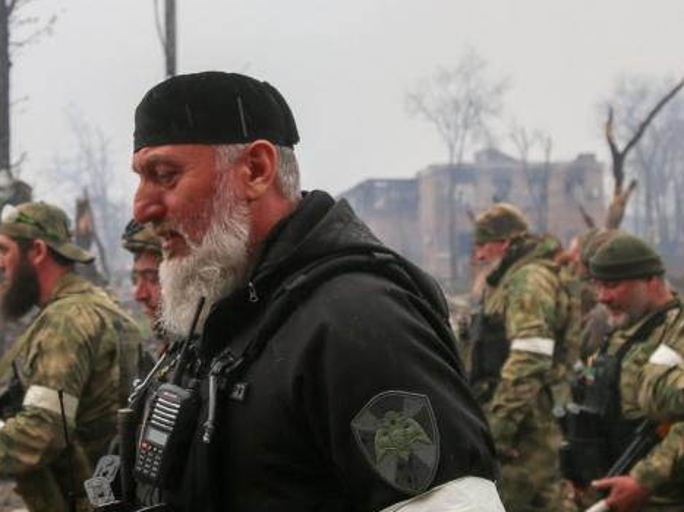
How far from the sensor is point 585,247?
832 centimetres

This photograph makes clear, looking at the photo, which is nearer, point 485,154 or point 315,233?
point 315,233

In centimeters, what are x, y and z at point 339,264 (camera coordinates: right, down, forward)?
(-1, 1, 194)

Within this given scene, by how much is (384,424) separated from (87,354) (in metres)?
2.65

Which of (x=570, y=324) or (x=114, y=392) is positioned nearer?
(x=114, y=392)

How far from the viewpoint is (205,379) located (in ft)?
6.46

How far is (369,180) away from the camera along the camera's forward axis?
216 ft

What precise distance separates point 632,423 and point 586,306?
506 cm

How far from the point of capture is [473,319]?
685 cm

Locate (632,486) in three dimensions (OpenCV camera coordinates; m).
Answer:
(1.14, 0.92, 4.41)

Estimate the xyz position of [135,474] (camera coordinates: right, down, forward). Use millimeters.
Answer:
(-398, 422, 2033)

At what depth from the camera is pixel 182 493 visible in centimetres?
192

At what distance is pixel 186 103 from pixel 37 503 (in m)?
2.60

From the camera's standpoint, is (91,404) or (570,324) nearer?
(91,404)

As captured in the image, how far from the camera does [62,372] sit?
160 inches

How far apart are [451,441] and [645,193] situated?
70.0m

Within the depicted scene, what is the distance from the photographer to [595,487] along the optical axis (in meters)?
4.49

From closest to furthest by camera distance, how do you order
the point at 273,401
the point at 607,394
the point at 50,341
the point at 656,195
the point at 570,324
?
the point at 273,401 < the point at 50,341 < the point at 607,394 < the point at 570,324 < the point at 656,195

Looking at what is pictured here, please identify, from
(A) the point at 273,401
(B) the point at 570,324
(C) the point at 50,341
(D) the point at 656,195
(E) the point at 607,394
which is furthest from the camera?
(D) the point at 656,195

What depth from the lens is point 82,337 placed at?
4.16 metres

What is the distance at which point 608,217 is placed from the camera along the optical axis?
16.1 meters

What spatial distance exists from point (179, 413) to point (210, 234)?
14.8 inches

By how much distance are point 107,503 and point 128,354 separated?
2.26 m
